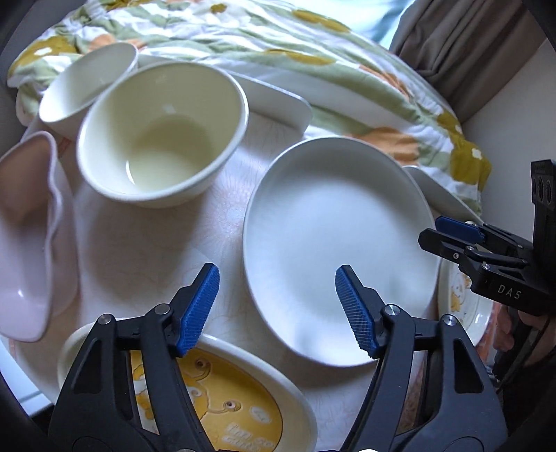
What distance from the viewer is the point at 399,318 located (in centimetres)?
6.6

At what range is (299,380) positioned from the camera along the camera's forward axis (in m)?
0.13

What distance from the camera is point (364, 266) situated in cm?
17.0

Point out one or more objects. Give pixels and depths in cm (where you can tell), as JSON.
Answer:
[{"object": "yellow cartoon-print dish", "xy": [226, 400]}, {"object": "cream bowl", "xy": [163, 135], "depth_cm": 14.9}, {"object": "large white plate", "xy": [341, 243], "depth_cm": 17.0}, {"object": "smaller white bowl", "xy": [87, 87]}, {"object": "pink bowl", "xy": [28, 236]}]

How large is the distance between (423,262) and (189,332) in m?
0.19

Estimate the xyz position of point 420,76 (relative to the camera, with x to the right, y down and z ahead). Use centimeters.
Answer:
(72.6, -69.9, 74.9)

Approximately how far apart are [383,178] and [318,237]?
0.09 meters

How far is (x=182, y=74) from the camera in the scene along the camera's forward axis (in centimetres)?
12.3

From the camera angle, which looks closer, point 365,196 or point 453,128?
point 365,196

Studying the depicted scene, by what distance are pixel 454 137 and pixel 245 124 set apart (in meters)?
0.79

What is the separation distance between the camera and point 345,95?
0.43 meters

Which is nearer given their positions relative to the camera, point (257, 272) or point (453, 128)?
point (257, 272)

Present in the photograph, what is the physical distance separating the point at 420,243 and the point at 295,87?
0.42m

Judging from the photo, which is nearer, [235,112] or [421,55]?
[235,112]

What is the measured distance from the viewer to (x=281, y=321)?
128 mm

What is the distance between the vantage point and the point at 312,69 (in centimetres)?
40.2

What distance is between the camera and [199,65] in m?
0.12

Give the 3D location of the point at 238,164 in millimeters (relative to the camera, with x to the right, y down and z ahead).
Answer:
(-32, -39, 167)
